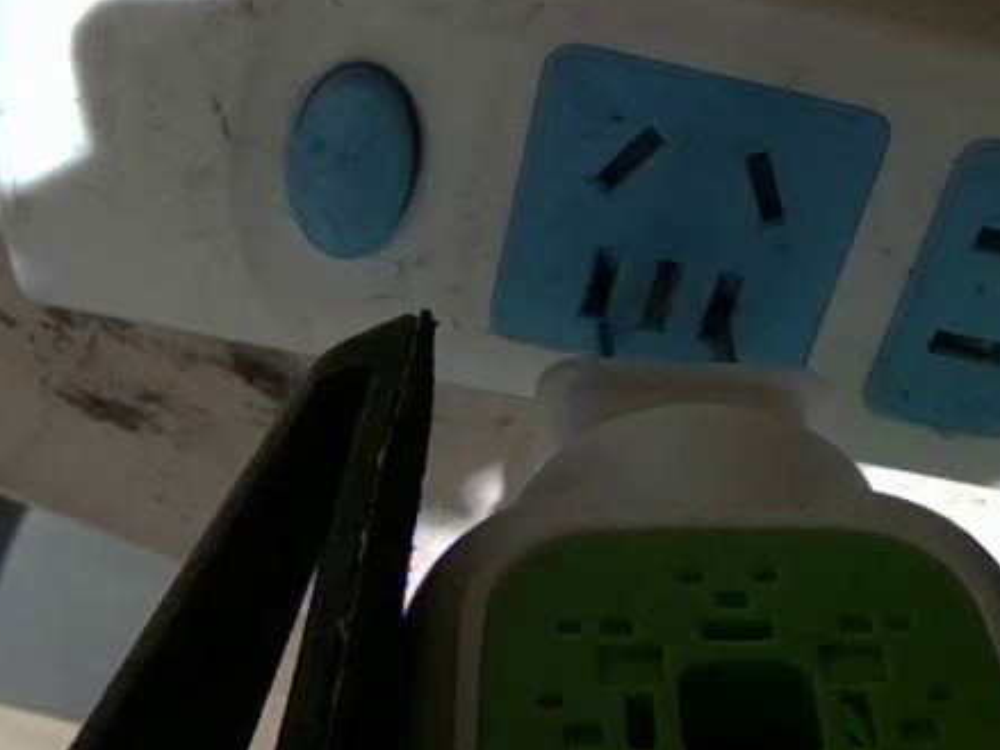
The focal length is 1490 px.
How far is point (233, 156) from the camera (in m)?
0.149
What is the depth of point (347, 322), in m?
0.160
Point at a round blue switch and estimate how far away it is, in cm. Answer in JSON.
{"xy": [349, 160], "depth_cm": 14.8}
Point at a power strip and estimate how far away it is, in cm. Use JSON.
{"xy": [490, 85], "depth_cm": 14.4}
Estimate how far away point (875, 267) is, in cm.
15.4
